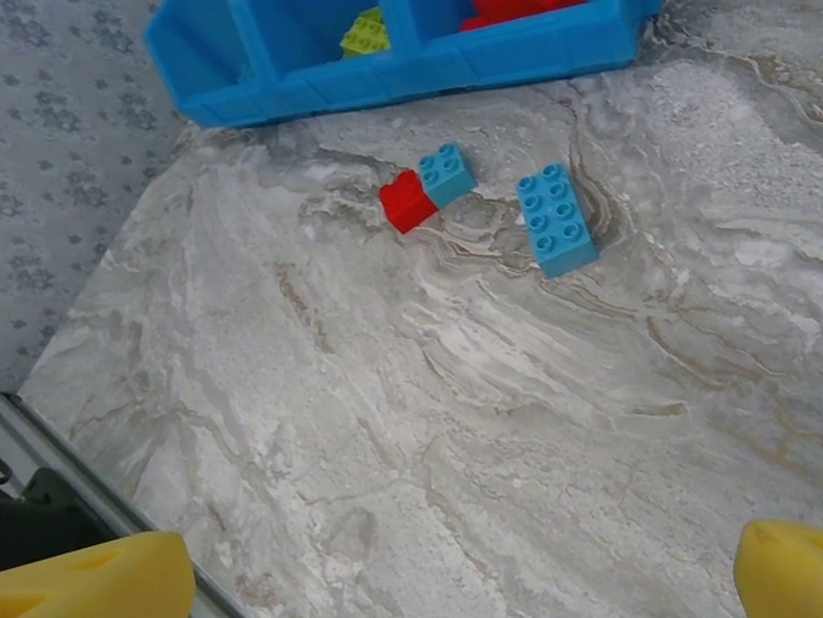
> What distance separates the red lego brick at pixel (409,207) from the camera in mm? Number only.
382
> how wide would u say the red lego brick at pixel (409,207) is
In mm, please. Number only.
30
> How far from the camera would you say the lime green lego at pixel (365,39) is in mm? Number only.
471
